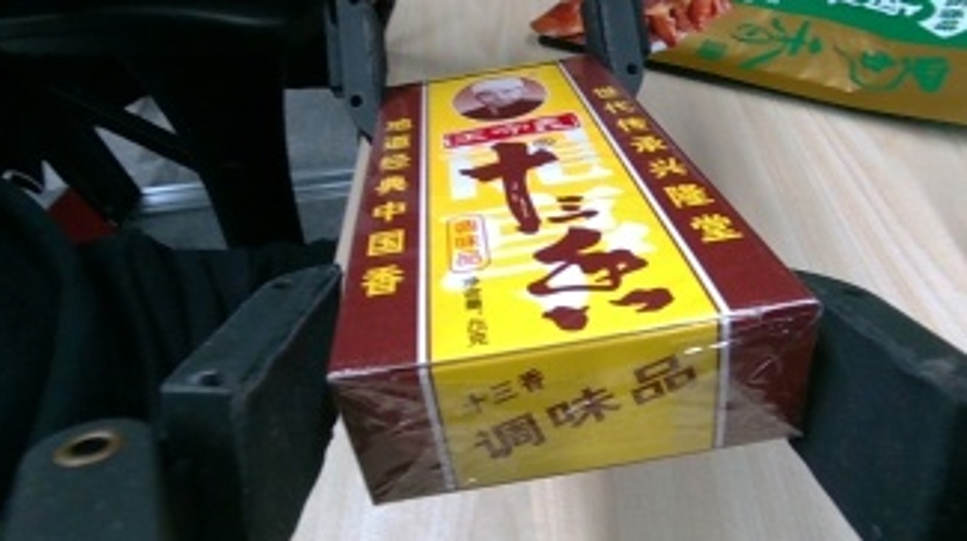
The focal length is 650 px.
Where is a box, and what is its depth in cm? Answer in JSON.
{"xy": [578, 322], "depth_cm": 8.8}
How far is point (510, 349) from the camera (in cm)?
8.5
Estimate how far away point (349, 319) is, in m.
0.08
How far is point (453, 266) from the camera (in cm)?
10.0
